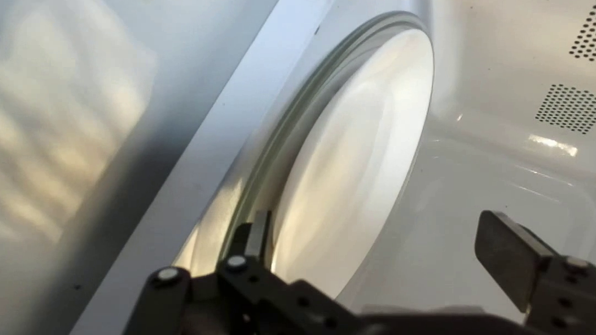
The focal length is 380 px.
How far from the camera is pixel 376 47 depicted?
191 millimetres

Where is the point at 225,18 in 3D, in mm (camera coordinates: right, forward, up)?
(-34, 180, 71)

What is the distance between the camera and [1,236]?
0.133 metres

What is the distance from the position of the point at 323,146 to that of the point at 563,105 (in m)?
0.220

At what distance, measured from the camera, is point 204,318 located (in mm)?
108

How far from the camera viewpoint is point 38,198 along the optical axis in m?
0.138

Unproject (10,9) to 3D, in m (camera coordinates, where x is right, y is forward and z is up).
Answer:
(-0.084, 0.111, 0.046)

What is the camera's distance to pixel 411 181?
0.401 m

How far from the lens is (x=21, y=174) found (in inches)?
5.15

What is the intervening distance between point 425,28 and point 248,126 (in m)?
0.143

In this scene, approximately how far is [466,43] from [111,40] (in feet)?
0.806

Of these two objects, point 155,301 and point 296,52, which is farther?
point 296,52

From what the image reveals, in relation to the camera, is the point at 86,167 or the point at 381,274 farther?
the point at 381,274

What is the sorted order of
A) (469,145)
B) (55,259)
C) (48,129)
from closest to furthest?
(48,129)
(55,259)
(469,145)

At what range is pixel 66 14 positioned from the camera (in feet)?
0.405

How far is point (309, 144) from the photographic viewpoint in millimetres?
179

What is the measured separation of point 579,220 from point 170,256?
361mm

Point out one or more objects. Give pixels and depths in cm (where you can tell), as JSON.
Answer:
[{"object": "white plate", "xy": [354, 155], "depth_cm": 24.0}, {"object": "round glass turntable", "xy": [290, 128]}]
